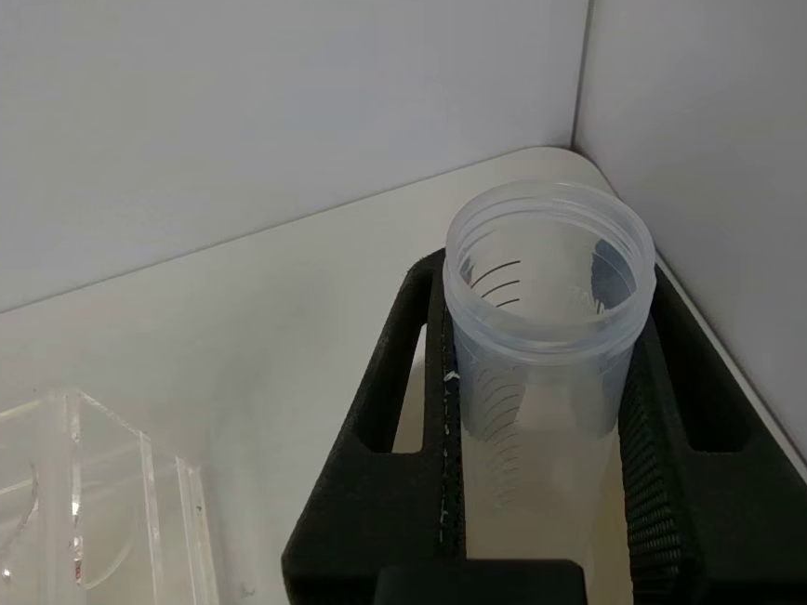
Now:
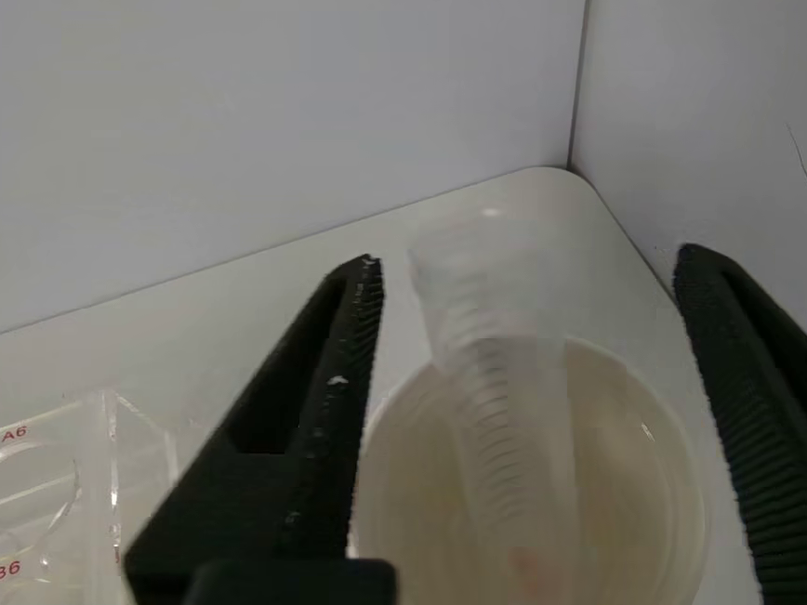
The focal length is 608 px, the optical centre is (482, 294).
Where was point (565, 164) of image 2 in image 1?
[569, 143]
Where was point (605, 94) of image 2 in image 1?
[612, 68]
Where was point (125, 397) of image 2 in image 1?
[96, 393]
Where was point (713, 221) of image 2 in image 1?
[730, 205]
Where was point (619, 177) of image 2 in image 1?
[625, 159]
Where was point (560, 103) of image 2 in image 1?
[562, 79]
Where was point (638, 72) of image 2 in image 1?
[649, 43]
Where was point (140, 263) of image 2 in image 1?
[112, 249]
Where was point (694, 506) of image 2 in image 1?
hidden
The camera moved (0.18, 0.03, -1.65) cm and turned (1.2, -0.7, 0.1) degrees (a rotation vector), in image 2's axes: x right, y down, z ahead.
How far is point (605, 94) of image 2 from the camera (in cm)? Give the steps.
Same point in image 1: (612, 68)
Lens distortion: small
Without the rotation = (612, 68) rotated by (-1.2, 0.7, -0.1) degrees = (618, 82)
Shift in x = 618 - 605 = 13 px
Pixels from centre = 618 - 482 = 136 px
Depth = (focal length * move right - pixels from centre * move ahead) / shift = (608 * 0.18 - 136 * (-1.65)) / 13 = (109.44 - (-224.4)) / 13 = 333.84 / 13 = 25.7 cm
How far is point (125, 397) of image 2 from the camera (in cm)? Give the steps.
Same point in image 1: (96, 393)
Lens distortion: small
Without the rotation = (96, 393) rotated by (-1.2, 0.7, -0.1) degrees = (105, 406)
Shift in x = 105 - 125 = -20 px
Pixels from centre = 105 - 482 = -377 px
Depth = (focal length * move right - pixels from centre * move ahead) / shift = (608 * 0.18 - (-377) * (-1.65)) / (-20) = (109.44 - 622.05) / (-20) = -512.61 / (-20) = 25.6 cm
